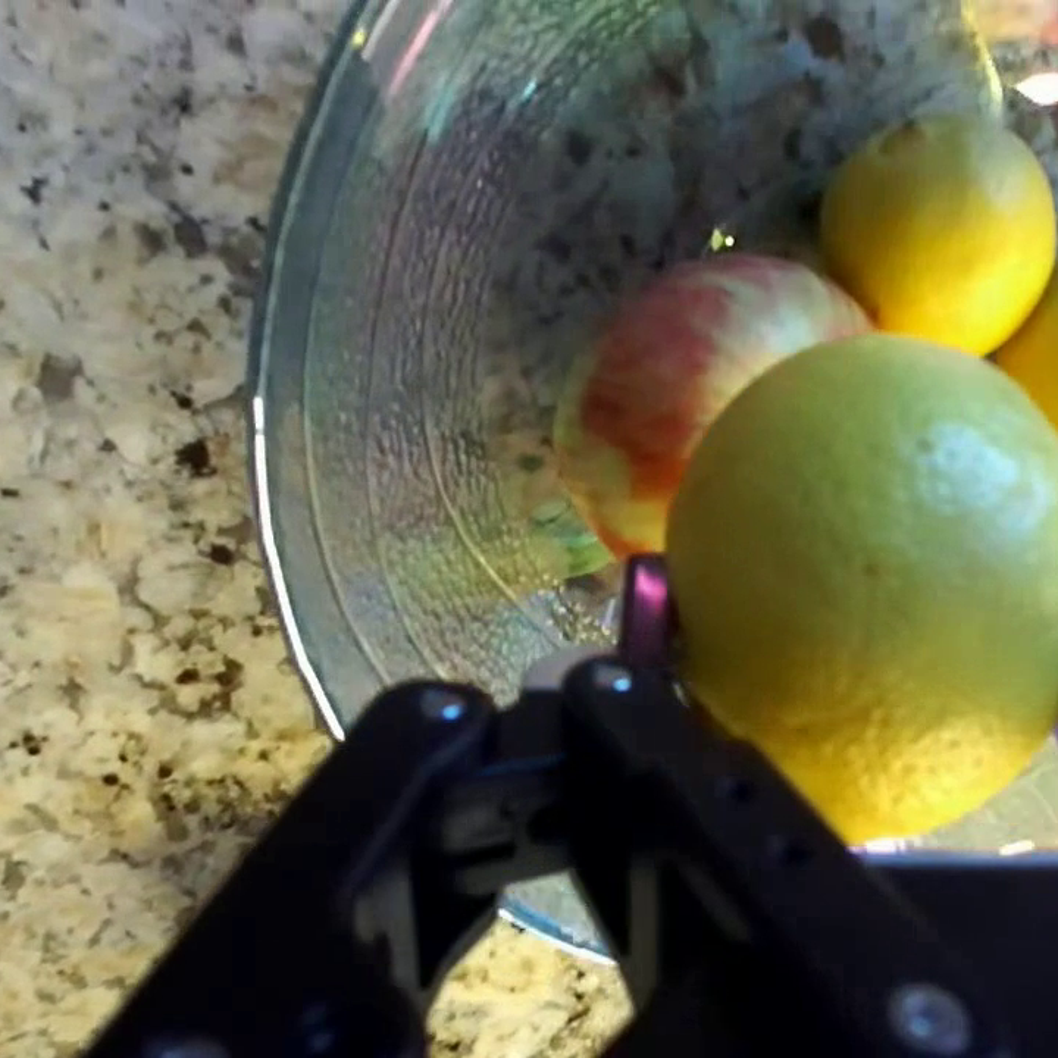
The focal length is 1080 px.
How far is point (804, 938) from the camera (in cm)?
7.6
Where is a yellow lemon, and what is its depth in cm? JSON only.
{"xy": [880, 516], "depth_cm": 12.0}
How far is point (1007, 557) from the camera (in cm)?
12.2
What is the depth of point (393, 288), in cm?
21.9
